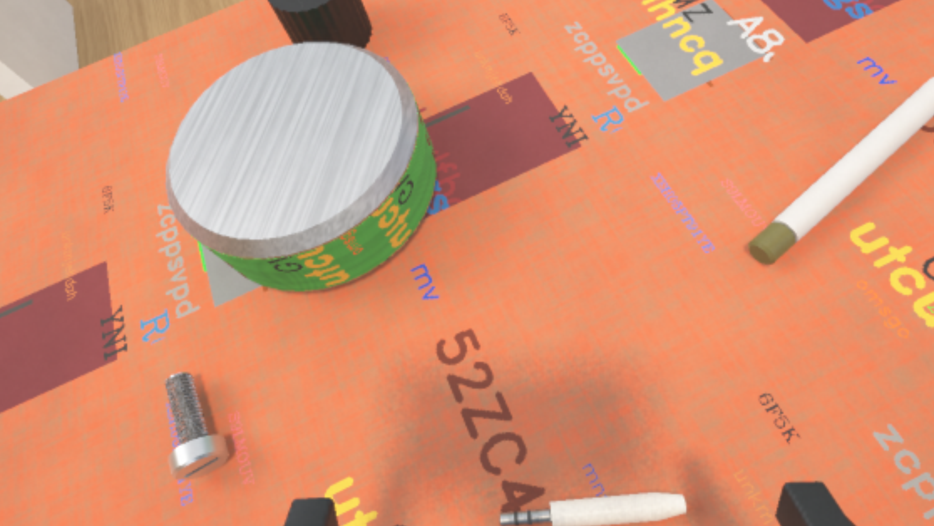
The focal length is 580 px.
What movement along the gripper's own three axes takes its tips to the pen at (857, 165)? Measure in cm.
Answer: 10.5 centimeters right, 2.3 centimeters up and 10.3 centimeters forward in the hand's frame.
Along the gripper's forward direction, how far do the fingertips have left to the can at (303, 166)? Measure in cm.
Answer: I'd say 10.3 centimeters.
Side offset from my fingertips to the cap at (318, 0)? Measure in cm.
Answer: 7.3 centimeters left.
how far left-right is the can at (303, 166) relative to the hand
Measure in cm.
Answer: Just about 6.6 centimeters left.
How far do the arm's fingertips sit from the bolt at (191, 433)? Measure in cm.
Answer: Roughly 12.4 centimeters.
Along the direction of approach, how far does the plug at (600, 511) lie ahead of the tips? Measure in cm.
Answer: It's 3.7 centimeters.
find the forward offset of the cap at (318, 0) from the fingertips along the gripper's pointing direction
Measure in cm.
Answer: 17.2 centimeters ahead.
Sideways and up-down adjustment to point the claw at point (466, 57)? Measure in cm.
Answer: Move 1.8 centimeters left and 4.5 centimeters up to align with point (466, 57).
